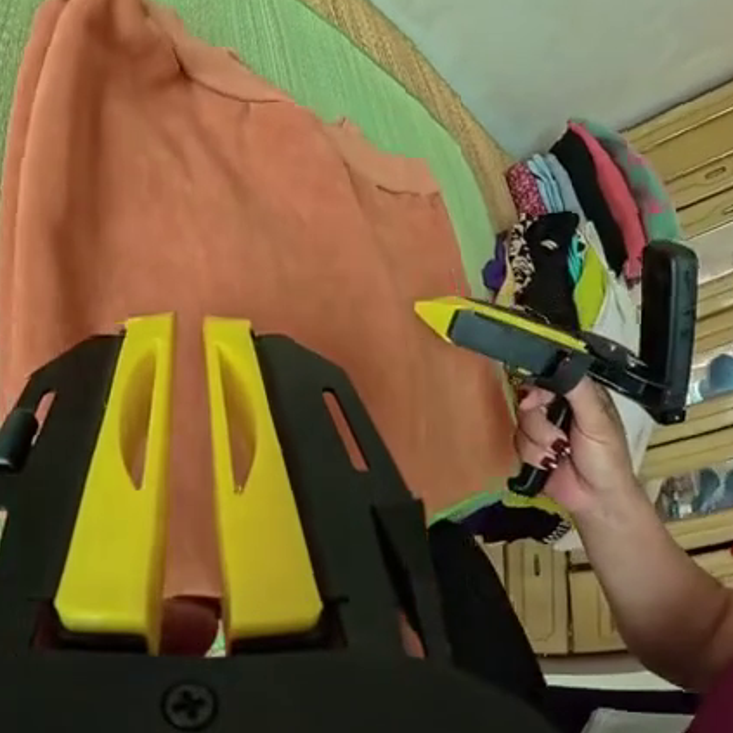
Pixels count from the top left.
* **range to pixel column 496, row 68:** 166 centimetres
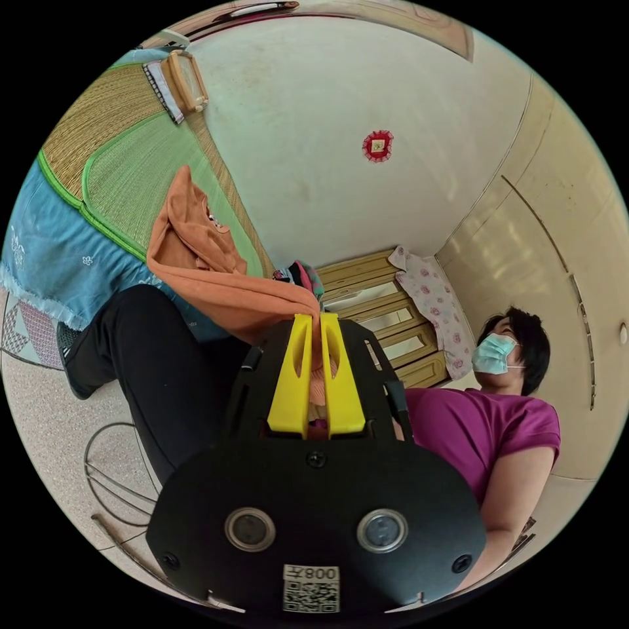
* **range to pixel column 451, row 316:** 238 centimetres
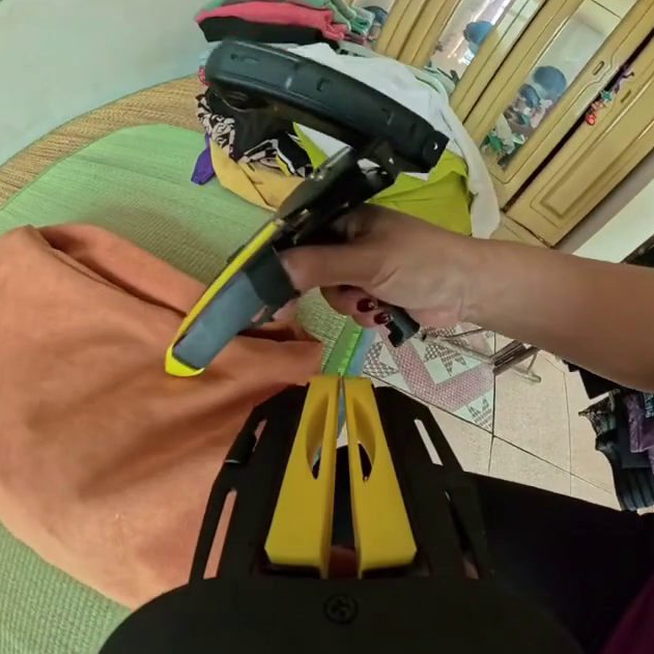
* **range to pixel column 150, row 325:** 27 centimetres
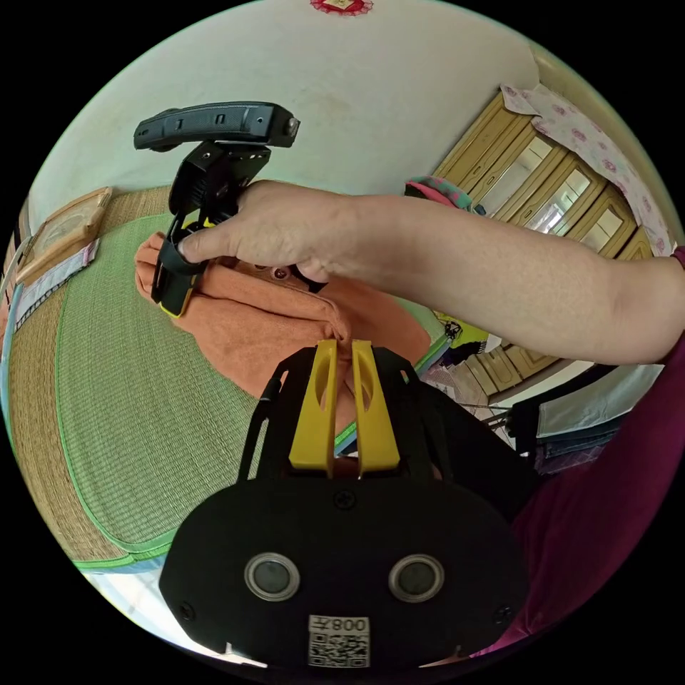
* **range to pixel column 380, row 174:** 133 centimetres
